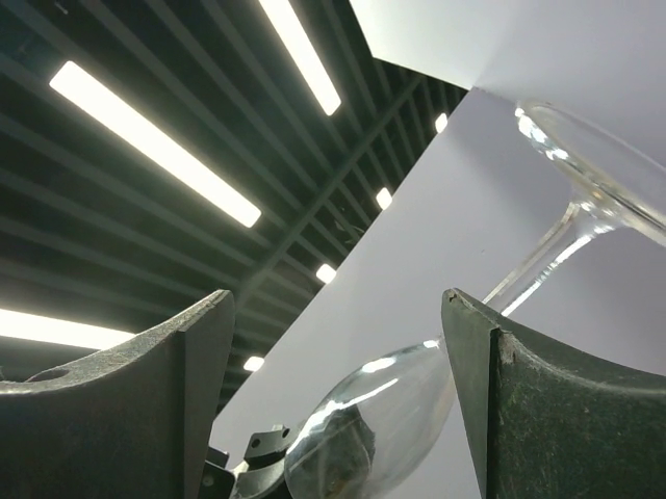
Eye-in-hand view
What direction, left or right, puts the gripper in line with the bowl at 385,416? Answer in JSON.
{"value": "right"}

